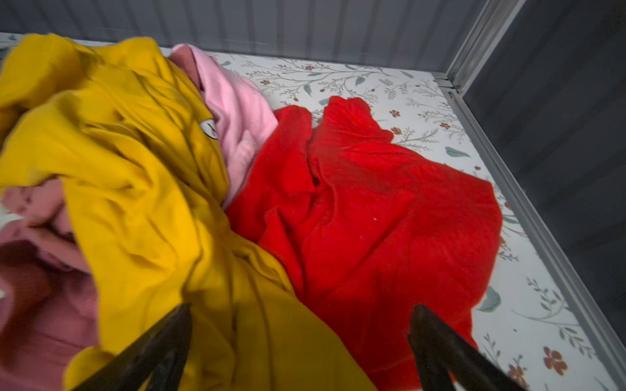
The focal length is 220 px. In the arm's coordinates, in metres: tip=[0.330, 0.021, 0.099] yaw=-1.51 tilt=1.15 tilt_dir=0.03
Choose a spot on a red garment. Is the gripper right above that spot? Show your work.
Red garment: pixel (379, 227)
Where the gripper would land: (294, 331)
Gap right in the image ≈ 0.054 m
Gap up in the image ≈ 0.054 m
Image right, in the arm's axes = (cos(yaw), sin(yaw)) = (cos(-1.51), sin(-1.51)) = (0.061, -0.998)
Image up, in the arm's axes = (-sin(yaw), cos(yaw)) = (0.998, 0.061)
Move = gap right × image right + gap up × image up = 0.054 × (0.061, -0.998) + 0.054 × (0.998, 0.061) = (0.057, -0.051) m
Target = tip + move = (0.330, 0.021) + (0.057, -0.051) = (0.387, -0.030) m
Distance to move = √(0.057² + (-0.051)²) = 0.076 m
Lined up (within 0.02 m)? 0.076 ≥ 0.02, so no
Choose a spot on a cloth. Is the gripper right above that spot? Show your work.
Cloth: pixel (246, 123)
Where the gripper would land: (294, 331)
Gap right in the image ≈ -0.053 m
Gap up in the image ≈ 0.180 m
Image right, in the arm's axes = (cos(yaw), sin(yaw)) = (cos(-1.51), sin(-1.51)) = (0.061, -0.998)
Image up, in the arm's axes = (-sin(yaw), cos(yaw)) = (0.998, 0.061)
Move = gap right × image right + gap up × image up = -0.053 × (0.061, -0.998) + 0.180 × (0.998, 0.061) = (0.176, 0.064) m
Target = tip + move = (0.330, 0.021) + (0.176, 0.064) = (0.506, 0.085) m
Distance to move = √(0.176² + 0.064²) = 0.187 m
Lined up (within 0.02 m)? 0.187 ≥ 0.02, so no
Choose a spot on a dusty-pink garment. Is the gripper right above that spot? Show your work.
Dusty-pink garment: pixel (49, 304)
Where the gripper would land: (294, 331)
Gap right in the image ≈ -0.144 m
Gap up in the image ≈ 0.013 m
Image right, in the arm's axes = (cos(yaw), sin(yaw)) = (cos(-1.51), sin(-1.51)) = (0.061, -0.998)
Image up, in the arm's axes = (-sin(yaw), cos(yaw)) = (0.998, 0.061)
Move = gap right × image right + gap up × image up = -0.144 × (0.061, -0.998) + 0.013 × (0.998, 0.061) = (0.004, 0.145) m
Target = tip + move = (0.330, 0.021) + (0.004, 0.145) = (0.334, 0.166) m
Distance to move = √(0.004² + 0.145²) = 0.145 m
Lined up (within 0.02 m)? 0.145 ≥ 0.02, so no
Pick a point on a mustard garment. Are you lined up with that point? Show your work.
Mustard garment: pixel (107, 110)
Where the gripper would land: (294, 331)
Gap right in the image ≈ -0.129 m
Gap up in the image ≈ 0.112 m
Image right, in the arm's axes = (cos(yaw), sin(yaw)) = (cos(-1.51), sin(-1.51)) = (0.061, -0.998)
Image up, in the arm's axes = (-sin(yaw), cos(yaw)) = (0.998, 0.061)
Move = gap right × image right + gap up × image up = -0.129 × (0.061, -0.998) + 0.112 × (0.998, 0.061) = (0.104, 0.136) m
Target = tip + move = (0.330, 0.021) + (0.104, 0.136) = (0.434, 0.157) m
Distance to move = √(0.104² + 0.136²) = 0.171 m
Lined up (within 0.02 m)? 0.171 ≥ 0.02, so no
